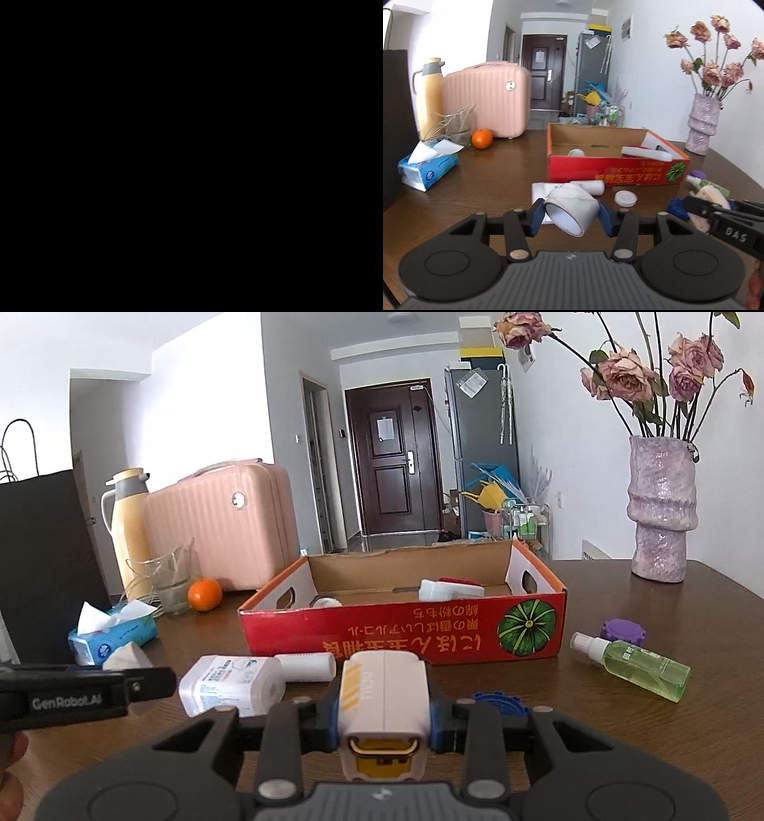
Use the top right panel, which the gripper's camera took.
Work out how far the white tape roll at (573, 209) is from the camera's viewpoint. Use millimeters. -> 128 mm.
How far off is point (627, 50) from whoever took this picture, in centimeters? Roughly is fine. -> About 191 cm.
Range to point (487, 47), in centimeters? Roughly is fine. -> Point (487, 47) sits about 210 cm away.
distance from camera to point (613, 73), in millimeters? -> The depth is 2532 mm.
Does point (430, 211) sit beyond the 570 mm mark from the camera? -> No.
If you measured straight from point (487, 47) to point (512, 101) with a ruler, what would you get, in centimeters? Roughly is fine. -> ~248 cm
